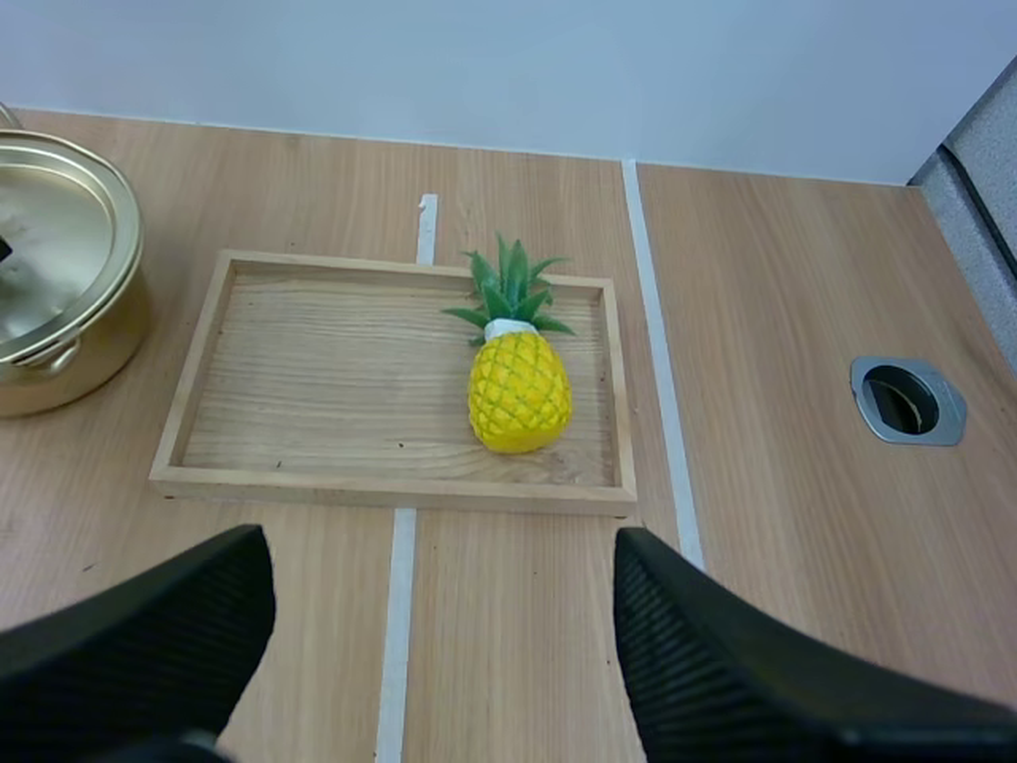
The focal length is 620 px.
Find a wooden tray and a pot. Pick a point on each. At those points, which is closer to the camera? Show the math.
Wooden tray: pixel (326, 374), depth ~ 37.6 cm
Pot: pixel (72, 286), depth ~ 31.5 cm
Compare the depths: 31.5 < 37.6
Answer: pot
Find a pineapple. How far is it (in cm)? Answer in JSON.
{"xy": [520, 393], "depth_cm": 32.0}
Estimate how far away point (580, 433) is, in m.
0.376
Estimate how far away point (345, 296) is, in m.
0.406
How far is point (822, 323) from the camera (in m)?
0.454
